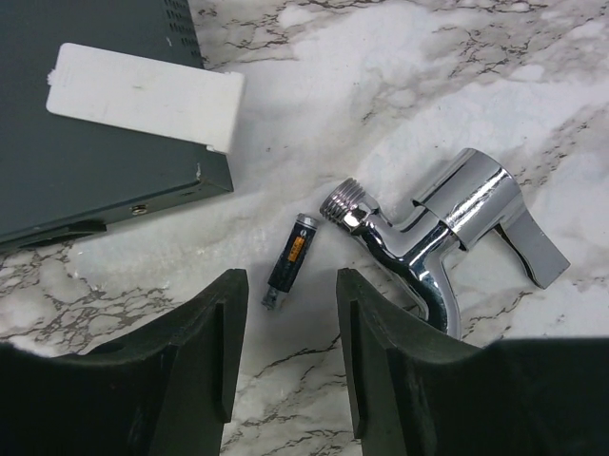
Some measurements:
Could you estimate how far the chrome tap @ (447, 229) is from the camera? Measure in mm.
Approximately 136 millimetres.
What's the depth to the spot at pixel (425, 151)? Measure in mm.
Approximately 160 millimetres.
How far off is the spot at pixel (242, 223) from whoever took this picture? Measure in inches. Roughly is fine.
Depth: 6 inches.
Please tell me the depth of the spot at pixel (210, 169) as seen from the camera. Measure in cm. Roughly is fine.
It's 13 centimetres away.
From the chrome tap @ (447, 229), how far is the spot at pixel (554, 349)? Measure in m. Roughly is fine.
Around 0.11 metres, point to point.
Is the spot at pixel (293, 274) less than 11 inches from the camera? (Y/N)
Y
